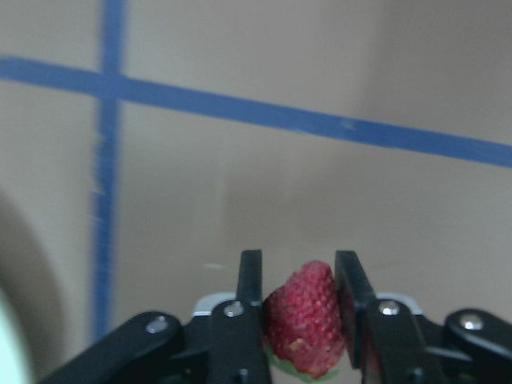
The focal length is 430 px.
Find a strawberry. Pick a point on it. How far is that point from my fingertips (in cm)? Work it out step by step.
Where the fingertips would meet: pixel (299, 282), depth ≈ 15.9 cm
Strawberry: pixel (301, 310), depth ≈ 12.8 cm
Ahead = object depth - fingertip depth = 12.8 - 15.9 = -3.1 cm
Right of the fingertips ≈ -0.2 cm
Down from the fingertips ≈ 0.1 cm
Straight-line distance = sqrt(ahead^2 + right^2 + down^2) = sqrt((-3.1)^2 + (-0.2)^2 + 0.1^2) = 3.1 cm
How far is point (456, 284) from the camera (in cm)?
20.8
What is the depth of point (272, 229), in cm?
19.9
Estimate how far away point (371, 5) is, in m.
0.174
